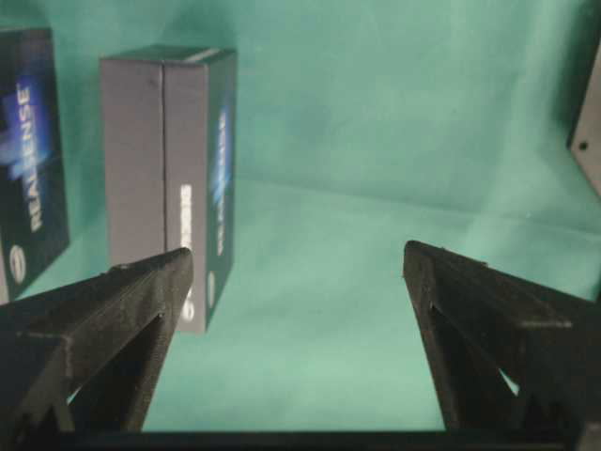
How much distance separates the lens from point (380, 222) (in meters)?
0.41

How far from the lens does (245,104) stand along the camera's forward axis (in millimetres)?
384

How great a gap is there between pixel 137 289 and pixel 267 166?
0.28 meters

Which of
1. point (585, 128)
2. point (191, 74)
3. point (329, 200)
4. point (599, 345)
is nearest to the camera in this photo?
point (599, 345)

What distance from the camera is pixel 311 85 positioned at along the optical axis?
378mm

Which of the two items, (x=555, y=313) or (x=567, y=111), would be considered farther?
(x=567, y=111)

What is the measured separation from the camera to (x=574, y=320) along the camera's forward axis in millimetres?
97

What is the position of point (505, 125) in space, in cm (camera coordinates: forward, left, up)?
(37.8, -12.9, 6.7)

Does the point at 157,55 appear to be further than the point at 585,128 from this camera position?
No

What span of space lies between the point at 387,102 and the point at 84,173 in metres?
0.20

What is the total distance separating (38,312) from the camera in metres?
0.11

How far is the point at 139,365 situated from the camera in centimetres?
13.1

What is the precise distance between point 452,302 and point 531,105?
0.940ft

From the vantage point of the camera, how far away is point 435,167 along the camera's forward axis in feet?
1.28

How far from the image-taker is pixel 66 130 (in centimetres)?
39.5

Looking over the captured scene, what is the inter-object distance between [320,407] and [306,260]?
0.12m

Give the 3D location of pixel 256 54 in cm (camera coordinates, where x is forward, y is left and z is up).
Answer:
(37.3, 2.4, 10.9)

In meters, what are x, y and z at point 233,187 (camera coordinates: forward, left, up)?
(0.397, 0.041, 0.030)

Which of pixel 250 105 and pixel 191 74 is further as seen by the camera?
pixel 250 105

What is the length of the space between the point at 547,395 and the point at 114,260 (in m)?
0.28

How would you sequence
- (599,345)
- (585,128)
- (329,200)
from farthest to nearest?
1. (329,200)
2. (585,128)
3. (599,345)

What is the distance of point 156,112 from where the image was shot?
298 mm

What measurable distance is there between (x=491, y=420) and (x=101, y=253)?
0.35 m
